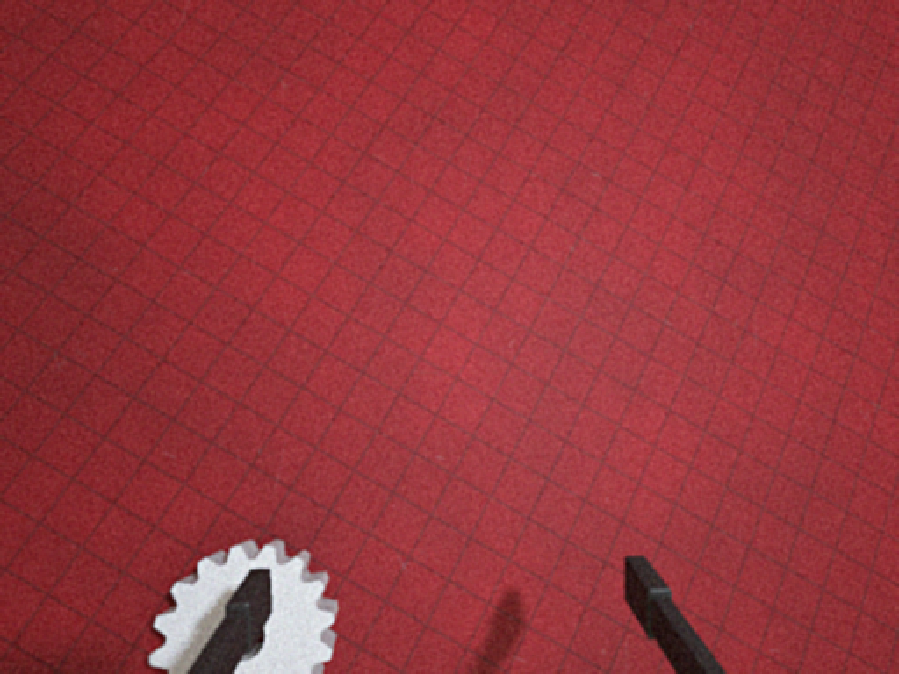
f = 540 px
By how much, and which way, is the gear at (285,629) off to the side of the gripper?
Answer: 5.6 cm to the left
Do we move right or left to line up with pixel (539,44)?
Answer: right
Pixel (683,311) is on the left or the right of the end effector?
Answer: right
I'm aiming for pixel (682,537): left or right from here?
Answer: right
